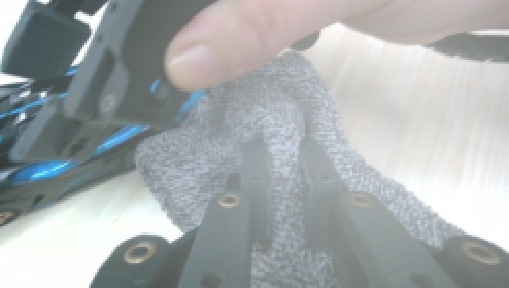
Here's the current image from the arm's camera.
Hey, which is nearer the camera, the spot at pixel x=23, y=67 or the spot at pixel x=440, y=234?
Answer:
the spot at pixel x=440, y=234
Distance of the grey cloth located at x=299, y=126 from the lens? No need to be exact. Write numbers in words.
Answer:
nine centimetres
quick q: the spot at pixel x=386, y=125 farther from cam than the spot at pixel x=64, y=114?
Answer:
yes
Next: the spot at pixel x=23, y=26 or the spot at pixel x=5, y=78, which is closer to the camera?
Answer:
the spot at pixel x=23, y=26
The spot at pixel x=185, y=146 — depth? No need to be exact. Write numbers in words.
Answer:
nine centimetres
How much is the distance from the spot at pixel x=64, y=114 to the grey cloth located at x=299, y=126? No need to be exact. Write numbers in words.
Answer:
nine centimetres
